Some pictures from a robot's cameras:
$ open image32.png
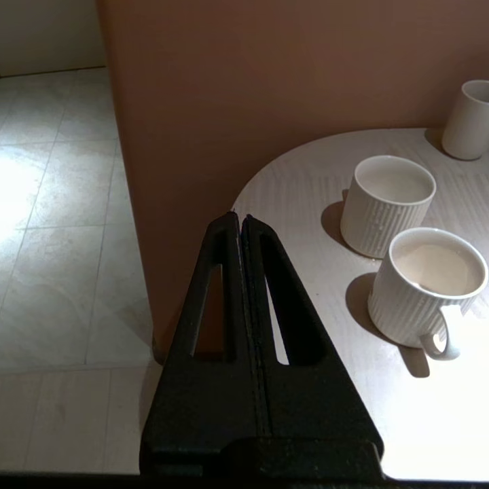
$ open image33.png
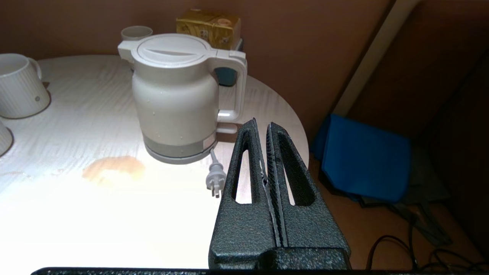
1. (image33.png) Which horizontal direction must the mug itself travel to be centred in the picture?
right
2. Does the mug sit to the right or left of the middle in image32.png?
right
